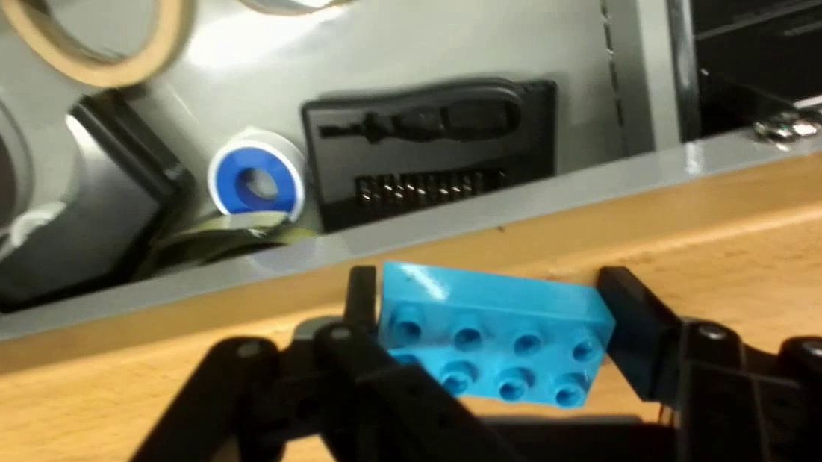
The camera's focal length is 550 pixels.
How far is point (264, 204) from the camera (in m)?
0.33
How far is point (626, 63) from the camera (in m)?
0.26
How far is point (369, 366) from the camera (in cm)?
10.4
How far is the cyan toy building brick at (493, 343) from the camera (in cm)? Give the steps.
Actual span: about 3.6 cm
Opposite edges: (486, 398), (502, 276)
Span in the image = sqrt((502 - 486)^2 + (398 - 276)^2) = 123 px
Distance = focal length * actual span / span in the image = 550 * 3.6 / 123 = 16.1 cm
